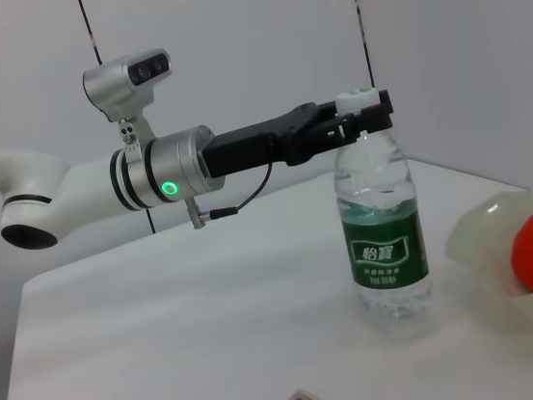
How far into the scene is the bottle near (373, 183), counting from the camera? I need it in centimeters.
44.7 cm

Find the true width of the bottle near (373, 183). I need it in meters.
0.058 m

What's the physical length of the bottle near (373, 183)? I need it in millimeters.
152 mm

